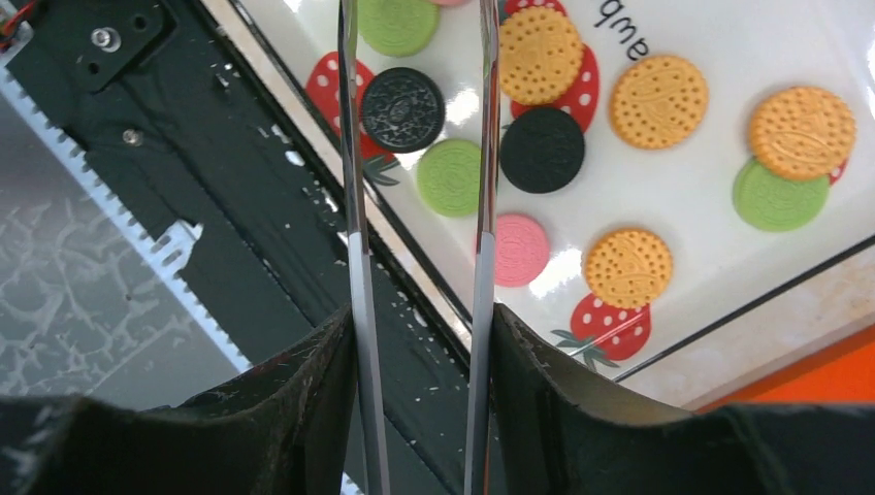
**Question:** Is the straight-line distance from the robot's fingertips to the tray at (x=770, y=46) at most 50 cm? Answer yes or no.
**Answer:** yes

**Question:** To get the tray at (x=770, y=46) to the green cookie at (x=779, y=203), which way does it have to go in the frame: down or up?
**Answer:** down

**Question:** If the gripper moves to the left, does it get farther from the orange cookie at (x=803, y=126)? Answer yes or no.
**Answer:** yes

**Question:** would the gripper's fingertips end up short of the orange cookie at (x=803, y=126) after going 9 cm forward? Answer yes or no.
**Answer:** yes

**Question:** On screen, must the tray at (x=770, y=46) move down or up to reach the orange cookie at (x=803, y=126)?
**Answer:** down

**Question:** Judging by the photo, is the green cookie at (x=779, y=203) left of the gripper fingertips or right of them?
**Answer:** right

